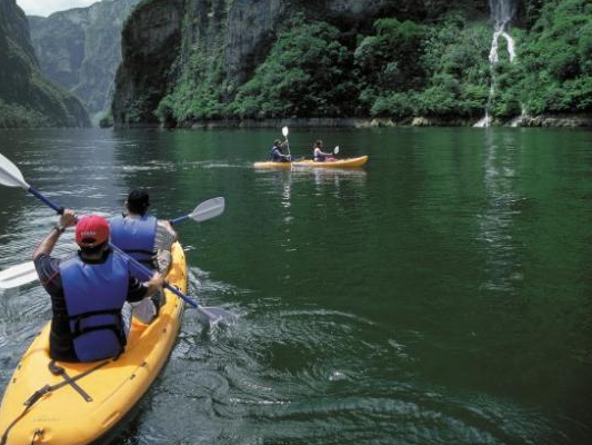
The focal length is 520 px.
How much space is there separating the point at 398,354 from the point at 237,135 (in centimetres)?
5636

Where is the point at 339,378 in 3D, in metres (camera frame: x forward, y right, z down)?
(5.14, 0.41, 1.50)

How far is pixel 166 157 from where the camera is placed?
31631 mm

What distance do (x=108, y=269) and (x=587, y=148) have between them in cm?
2786

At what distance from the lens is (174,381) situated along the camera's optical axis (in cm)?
516

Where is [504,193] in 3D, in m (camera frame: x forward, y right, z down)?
(14.66, 5.78, -0.83)

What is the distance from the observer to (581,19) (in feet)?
185

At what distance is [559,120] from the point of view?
4982cm

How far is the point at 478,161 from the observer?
22.6 meters

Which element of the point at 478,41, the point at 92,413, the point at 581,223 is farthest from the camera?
the point at 478,41

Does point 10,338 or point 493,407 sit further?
point 10,338

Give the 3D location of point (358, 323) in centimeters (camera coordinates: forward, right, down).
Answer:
(641, 75, 121)

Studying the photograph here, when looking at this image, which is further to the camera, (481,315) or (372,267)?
(372,267)

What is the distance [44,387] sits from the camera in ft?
13.7

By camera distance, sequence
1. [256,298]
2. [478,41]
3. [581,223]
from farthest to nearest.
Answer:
[478,41], [581,223], [256,298]

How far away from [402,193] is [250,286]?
8.58m

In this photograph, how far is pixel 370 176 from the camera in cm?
1907

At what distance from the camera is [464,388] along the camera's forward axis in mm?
4897

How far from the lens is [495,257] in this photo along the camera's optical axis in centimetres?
889

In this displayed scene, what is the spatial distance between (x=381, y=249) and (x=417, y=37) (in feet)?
242

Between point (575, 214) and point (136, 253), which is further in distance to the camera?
point (575, 214)

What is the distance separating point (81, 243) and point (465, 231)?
8258 mm

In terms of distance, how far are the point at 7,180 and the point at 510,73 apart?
6439cm
